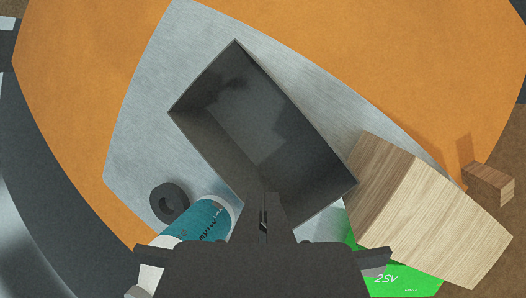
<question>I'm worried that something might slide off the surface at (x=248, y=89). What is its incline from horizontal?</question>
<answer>Approx. 0°</answer>
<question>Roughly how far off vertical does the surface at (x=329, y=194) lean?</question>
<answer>Approx. 0°</answer>
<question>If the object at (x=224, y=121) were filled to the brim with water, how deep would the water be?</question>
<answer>Approx. 0.091 meters</answer>
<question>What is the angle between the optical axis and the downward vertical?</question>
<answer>Approx. 16°</answer>
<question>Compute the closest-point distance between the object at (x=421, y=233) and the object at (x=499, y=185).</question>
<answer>Approx. 0.022 meters</answer>
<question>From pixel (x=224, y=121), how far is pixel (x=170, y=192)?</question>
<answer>Approx. 0.139 meters</answer>
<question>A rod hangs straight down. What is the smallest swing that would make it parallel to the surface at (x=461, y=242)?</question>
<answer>Approx. 90°</answer>
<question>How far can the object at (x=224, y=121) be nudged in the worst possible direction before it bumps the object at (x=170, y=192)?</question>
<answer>Approx. 0.120 meters</answer>
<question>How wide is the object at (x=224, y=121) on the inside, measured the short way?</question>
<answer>Approx. 0.096 meters</answer>
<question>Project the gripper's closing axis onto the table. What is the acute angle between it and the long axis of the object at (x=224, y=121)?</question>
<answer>Approx. 48°</answer>
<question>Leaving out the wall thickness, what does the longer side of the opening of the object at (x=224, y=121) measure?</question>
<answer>Approx. 0.167 meters</answer>
